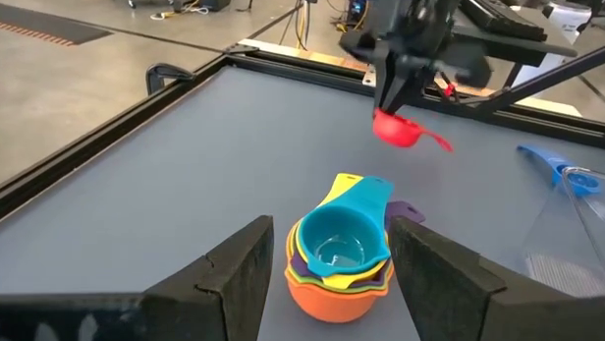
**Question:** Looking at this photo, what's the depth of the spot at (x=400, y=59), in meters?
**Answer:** The camera is 0.367 meters from the spot at (x=400, y=59).

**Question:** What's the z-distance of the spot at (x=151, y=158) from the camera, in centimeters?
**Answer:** Around 39.3 centimeters.

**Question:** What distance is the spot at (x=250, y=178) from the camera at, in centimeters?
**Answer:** About 38.3 centimeters from the camera.

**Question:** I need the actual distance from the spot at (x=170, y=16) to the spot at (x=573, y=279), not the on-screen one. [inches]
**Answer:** Roughly 172.6 inches.

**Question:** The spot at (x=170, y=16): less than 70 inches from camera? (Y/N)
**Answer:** N

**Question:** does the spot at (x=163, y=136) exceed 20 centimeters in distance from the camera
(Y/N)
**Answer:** Y

